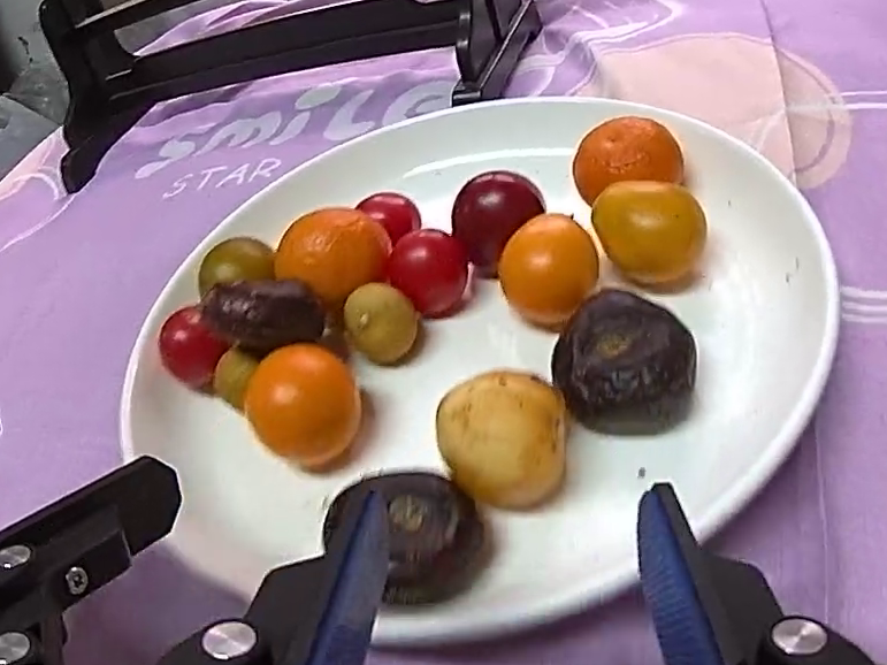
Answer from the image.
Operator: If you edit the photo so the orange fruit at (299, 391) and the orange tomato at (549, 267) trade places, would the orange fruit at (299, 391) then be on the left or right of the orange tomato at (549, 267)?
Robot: right
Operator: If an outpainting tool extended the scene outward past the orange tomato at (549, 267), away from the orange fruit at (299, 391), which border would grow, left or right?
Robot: right
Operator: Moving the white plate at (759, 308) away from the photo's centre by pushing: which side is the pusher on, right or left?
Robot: left
